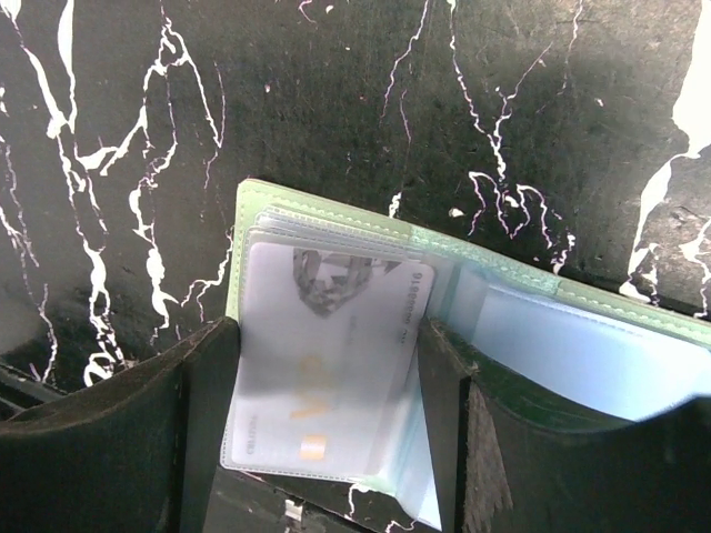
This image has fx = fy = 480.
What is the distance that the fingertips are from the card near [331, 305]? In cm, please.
0.7 cm

